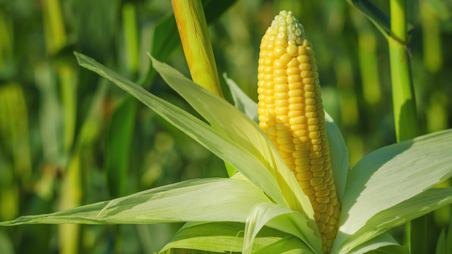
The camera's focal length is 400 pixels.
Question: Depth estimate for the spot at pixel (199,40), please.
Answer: The spot at pixel (199,40) sits about 28.9 cm away.

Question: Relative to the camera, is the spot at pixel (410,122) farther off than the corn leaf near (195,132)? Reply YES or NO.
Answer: YES

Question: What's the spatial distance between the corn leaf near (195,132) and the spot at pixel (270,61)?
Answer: That's roughly 8.5 cm.

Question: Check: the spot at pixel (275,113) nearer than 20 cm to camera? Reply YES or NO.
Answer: NO

